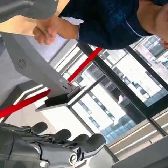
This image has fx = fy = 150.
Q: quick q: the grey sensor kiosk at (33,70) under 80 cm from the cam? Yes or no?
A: no
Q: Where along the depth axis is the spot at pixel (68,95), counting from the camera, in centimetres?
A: 113.1 cm
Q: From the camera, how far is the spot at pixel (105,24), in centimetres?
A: 72.3 cm
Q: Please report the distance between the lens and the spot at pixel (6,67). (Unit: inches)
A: 78.9 in
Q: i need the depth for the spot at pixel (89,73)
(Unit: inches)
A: 139.8 in
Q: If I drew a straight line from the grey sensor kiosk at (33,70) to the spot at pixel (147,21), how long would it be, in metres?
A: 0.862 m
